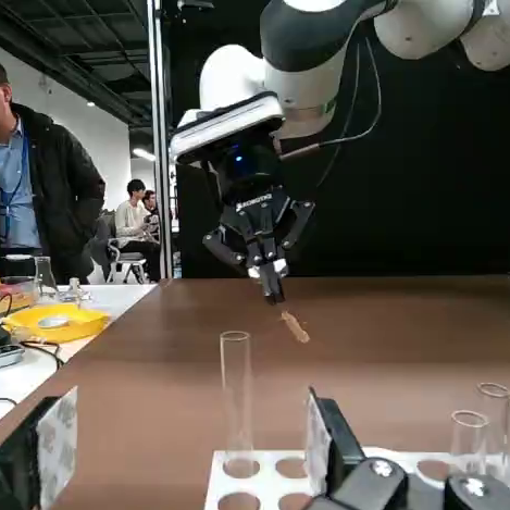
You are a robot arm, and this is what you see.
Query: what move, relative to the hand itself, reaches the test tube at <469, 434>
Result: 130 mm to the right / 35 mm down / 43 mm forward
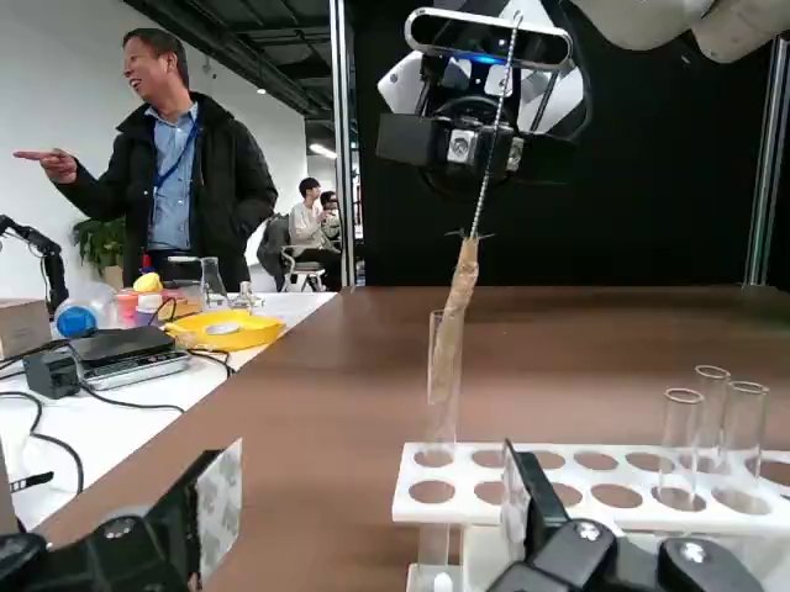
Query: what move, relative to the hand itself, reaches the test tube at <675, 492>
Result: 141 mm to the right / 50 mm down / 70 mm forward
